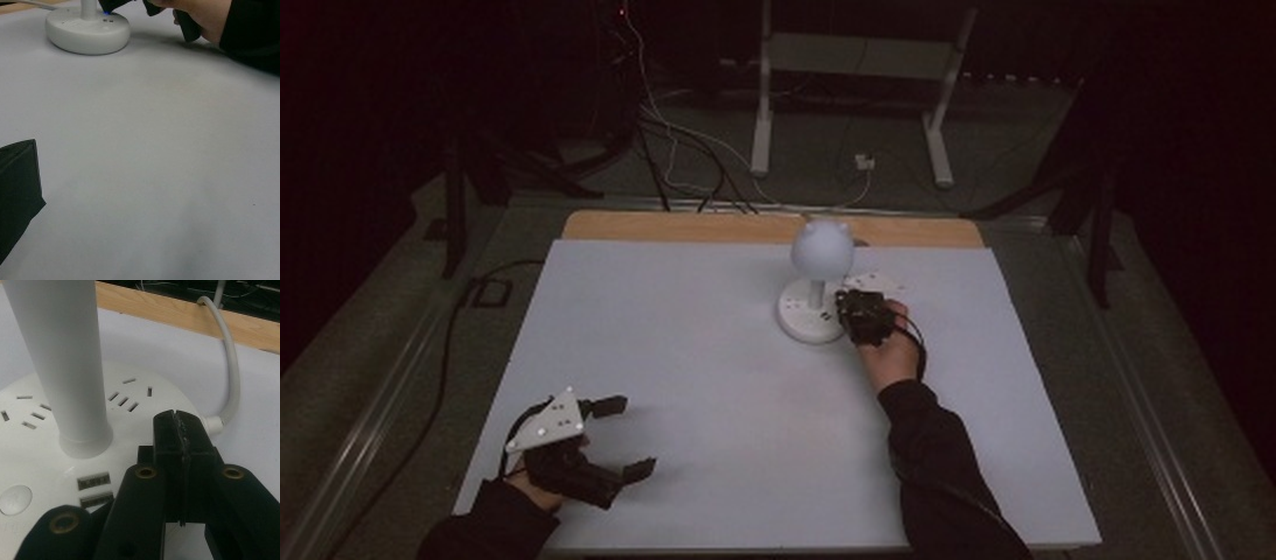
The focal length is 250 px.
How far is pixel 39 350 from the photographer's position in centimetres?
7.4

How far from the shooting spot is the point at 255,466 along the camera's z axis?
0.481 ft

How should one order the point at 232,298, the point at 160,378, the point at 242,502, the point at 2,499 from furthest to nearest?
1. the point at 232,298
2. the point at 160,378
3. the point at 2,499
4. the point at 242,502

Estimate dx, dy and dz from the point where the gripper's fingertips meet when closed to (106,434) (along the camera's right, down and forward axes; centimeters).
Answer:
(-2.7, 0.0, 0.0)

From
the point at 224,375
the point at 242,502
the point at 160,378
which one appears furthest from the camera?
the point at 224,375

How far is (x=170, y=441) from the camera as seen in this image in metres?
0.08

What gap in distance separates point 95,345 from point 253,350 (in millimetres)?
188

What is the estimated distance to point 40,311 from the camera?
0.209 feet

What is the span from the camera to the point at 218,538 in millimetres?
68

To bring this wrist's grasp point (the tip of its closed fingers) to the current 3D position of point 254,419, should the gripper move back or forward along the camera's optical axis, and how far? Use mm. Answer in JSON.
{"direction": "forward", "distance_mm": 58}

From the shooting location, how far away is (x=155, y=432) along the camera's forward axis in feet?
0.29

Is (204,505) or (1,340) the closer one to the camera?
(204,505)

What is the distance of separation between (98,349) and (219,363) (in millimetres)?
150

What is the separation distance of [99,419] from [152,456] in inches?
1.16

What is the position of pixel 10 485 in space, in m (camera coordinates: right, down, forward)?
(-0.052, 0.027, 0.104)

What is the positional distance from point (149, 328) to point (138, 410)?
0.438ft

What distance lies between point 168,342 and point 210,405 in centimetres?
7.9

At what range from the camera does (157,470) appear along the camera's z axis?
72mm

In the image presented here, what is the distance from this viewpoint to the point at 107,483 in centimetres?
10.5

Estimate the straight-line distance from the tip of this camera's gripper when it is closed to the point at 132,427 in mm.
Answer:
20

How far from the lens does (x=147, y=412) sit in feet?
0.43

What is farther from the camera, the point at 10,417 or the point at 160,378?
the point at 160,378

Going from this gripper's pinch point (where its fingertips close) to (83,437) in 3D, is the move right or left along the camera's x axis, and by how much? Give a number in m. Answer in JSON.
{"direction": "left", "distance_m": 0.036}

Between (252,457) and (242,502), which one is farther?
(252,457)

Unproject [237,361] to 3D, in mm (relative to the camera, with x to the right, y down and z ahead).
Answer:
(79, -47, 201)

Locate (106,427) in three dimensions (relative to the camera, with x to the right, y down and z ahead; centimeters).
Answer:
(-1.4, 0.3, 11.1)

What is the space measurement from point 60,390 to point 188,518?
5.8 cm
